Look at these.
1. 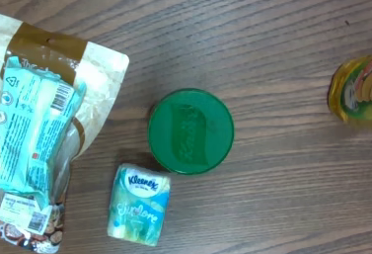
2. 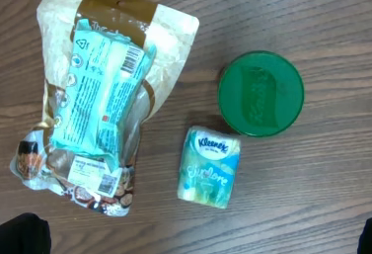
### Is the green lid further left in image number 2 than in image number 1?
no

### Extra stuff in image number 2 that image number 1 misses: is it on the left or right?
left

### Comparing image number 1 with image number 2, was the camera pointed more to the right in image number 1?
yes

